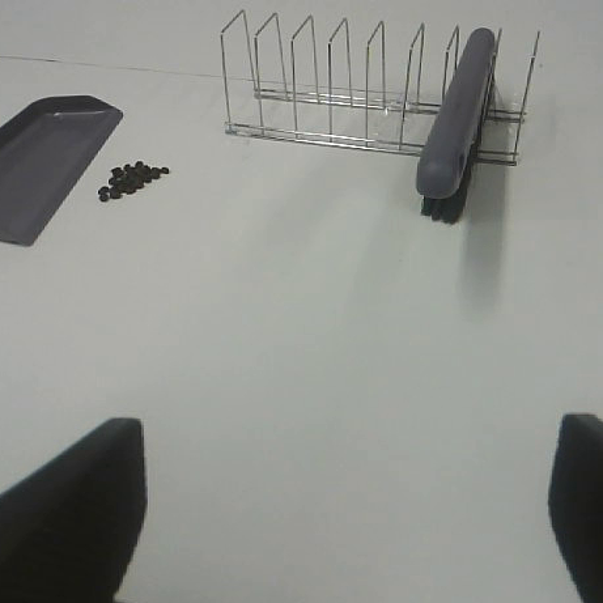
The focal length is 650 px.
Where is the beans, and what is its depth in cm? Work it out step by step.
Pixel: (134, 179)
Edges: (98, 190), (161, 167)
Span in pixels = √((161 − 98)² + (190 − 167)²) = 67 px
Actual span ≈ 6.1 cm
Distance = focal length × actual span ÷ span in pixels = 650 × 6.1 ÷ 67 = 59.2 cm
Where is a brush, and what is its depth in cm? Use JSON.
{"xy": [457, 117], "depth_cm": 48.7}
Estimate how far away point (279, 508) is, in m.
0.384
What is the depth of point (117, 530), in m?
0.106
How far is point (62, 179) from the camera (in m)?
0.608
